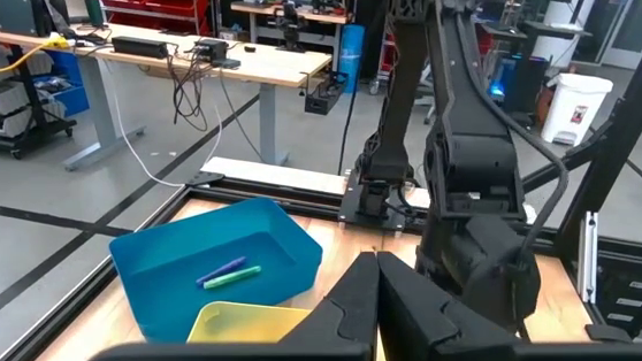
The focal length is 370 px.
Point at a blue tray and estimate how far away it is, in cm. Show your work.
Position in the image: (158, 267)
Opposite edges: (128, 298), (305, 231)
Apparent size = √((305 − 128)² + (298 − 231)²) = 189 px
Real size ≈ 26.9 cm
Depth = focal length × real size / apparent size = 370 × 26.9 / 189 = 52.7 cm
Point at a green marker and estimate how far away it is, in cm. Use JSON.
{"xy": [228, 277], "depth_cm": 56.0}
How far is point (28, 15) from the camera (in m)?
2.042
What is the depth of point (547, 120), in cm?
362.7
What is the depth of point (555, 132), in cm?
360.1
